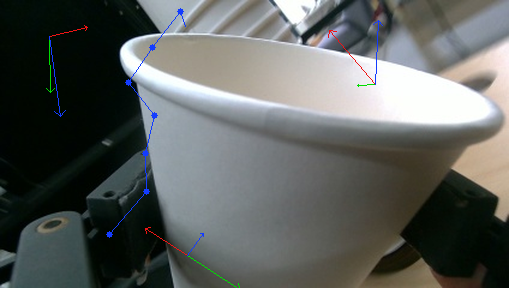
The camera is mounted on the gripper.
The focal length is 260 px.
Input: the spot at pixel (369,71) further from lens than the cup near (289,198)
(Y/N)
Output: Y.
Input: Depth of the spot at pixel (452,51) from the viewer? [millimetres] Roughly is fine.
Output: 1355
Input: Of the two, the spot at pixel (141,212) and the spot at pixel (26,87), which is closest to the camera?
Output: spot at pixel (141,212)
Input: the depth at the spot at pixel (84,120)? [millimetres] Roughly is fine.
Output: 1099
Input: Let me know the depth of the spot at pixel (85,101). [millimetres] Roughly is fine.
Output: 1124
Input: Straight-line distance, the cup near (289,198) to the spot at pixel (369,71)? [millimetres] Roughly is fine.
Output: 76
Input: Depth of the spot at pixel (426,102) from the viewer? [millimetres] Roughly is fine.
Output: 80
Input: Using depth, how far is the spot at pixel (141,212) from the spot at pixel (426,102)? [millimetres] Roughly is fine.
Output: 89
